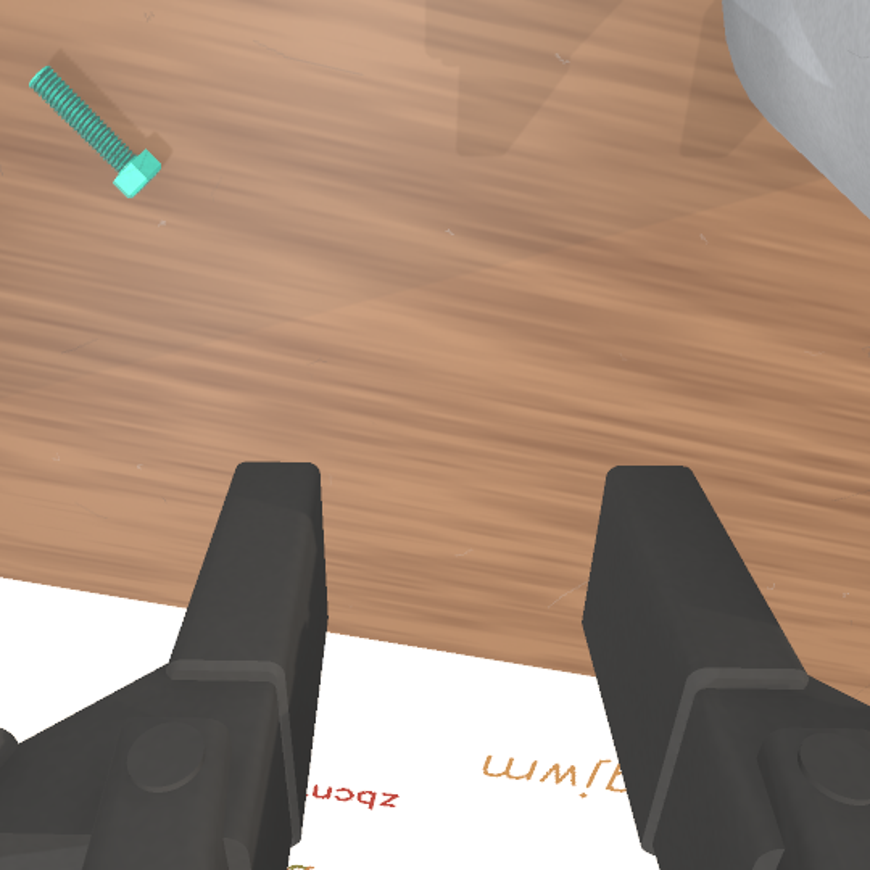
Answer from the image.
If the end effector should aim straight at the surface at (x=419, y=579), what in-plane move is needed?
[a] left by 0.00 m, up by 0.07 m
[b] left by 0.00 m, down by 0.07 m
b
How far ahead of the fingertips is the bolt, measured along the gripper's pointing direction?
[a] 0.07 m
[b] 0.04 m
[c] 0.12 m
a
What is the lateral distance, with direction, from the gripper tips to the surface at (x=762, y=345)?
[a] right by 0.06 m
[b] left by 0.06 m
a
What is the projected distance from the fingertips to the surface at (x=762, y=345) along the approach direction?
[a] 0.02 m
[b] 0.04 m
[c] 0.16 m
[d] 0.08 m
d
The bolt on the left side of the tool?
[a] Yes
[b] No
a
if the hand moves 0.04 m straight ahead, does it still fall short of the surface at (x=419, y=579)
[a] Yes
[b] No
a
